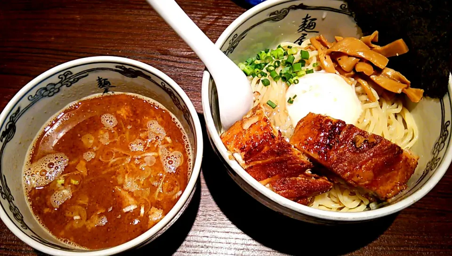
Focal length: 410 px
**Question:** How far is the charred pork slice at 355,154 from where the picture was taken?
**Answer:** 27.8 centimetres

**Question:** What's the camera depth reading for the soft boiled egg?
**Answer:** 31.5 centimetres

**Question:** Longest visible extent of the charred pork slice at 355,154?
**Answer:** 8.3 centimetres

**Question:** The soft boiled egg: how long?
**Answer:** 5.8 centimetres

